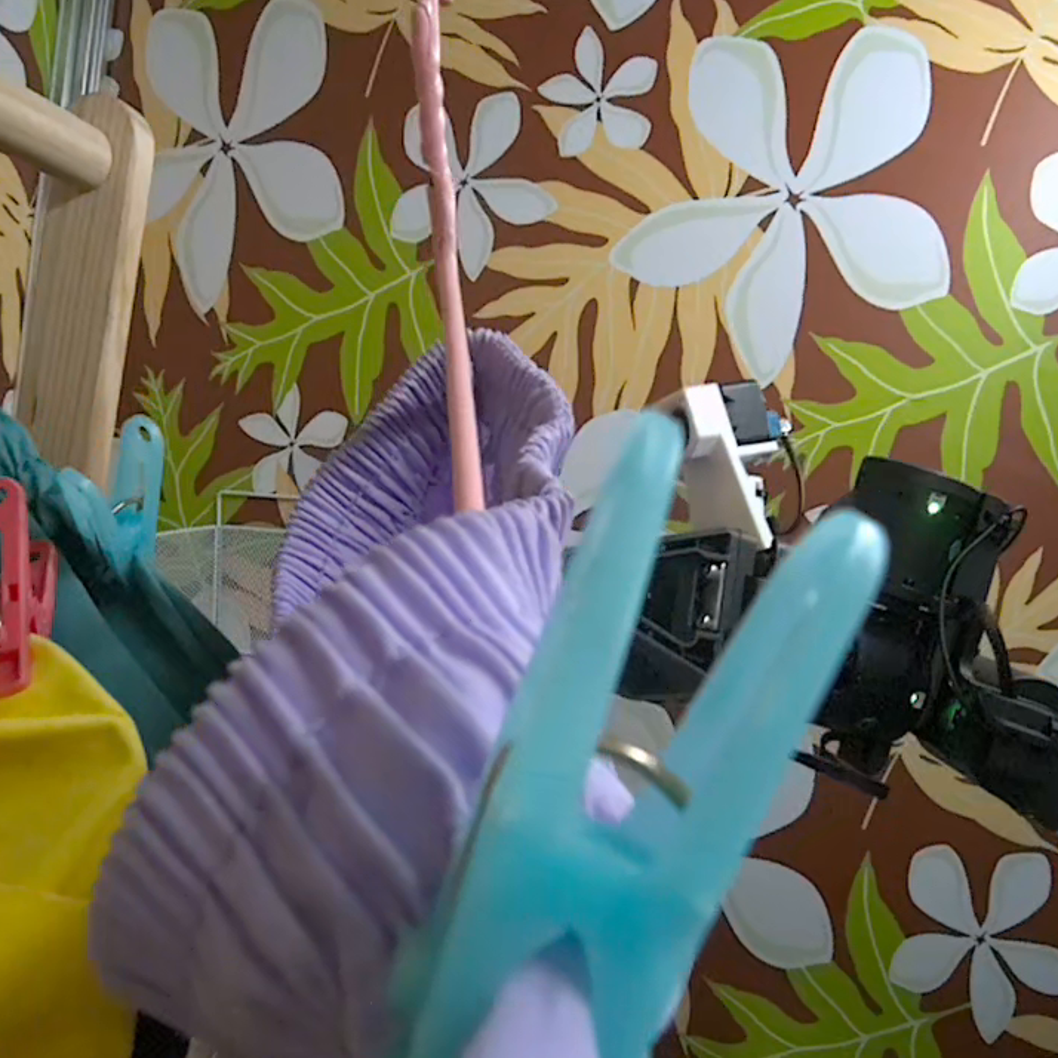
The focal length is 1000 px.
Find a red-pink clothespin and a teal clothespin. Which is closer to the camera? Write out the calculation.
Red-pink clothespin: pixel (14, 572), depth ~ 24.6 cm
Teal clothespin: pixel (142, 448), depth ~ 27.7 cm
Comparison: 24.6 < 27.7
Closer: red-pink clothespin
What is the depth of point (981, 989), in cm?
78.9
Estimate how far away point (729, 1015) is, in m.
0.83
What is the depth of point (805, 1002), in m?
0.82
